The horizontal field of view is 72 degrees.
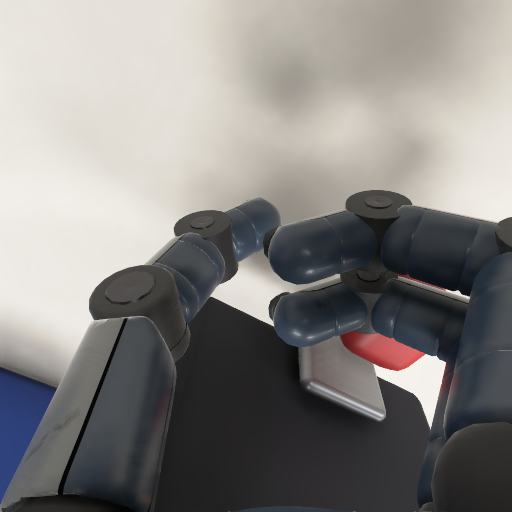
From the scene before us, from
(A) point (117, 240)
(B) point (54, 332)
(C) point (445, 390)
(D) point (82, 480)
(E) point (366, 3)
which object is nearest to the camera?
(D) point (82, 480)

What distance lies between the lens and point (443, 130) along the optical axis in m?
0.18

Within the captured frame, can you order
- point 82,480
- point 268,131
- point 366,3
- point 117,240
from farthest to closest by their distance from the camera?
1. point 117,240
2. point 268,131
3. point 366,3
4. point 82,480

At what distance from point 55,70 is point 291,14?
121 millimetres

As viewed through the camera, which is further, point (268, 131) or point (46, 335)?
point (46, 335)

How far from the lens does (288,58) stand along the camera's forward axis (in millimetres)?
168

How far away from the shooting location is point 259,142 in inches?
7.52

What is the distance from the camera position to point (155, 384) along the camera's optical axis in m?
0.07

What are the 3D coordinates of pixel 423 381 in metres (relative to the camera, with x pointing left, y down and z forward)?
(-0.139, 0.104, 0.290)

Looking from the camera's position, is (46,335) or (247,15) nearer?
(247,15)

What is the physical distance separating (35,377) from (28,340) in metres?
0.05

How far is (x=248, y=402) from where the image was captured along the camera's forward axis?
13.0cm

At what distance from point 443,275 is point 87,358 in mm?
76

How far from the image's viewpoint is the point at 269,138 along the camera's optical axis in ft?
0.62

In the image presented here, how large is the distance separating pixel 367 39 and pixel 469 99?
59 mm

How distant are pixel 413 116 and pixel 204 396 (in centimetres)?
16.5

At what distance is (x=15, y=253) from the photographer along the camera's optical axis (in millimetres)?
245

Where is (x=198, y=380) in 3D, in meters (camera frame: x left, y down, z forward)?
(0.021, 0.045, 0.126)

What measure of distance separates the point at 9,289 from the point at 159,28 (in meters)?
0.22

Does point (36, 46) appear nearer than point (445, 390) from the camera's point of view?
No

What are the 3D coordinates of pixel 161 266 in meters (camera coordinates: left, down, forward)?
(0.025, 0.003, 0.091)

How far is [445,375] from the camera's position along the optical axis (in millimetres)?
80

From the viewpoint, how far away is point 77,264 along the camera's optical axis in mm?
246
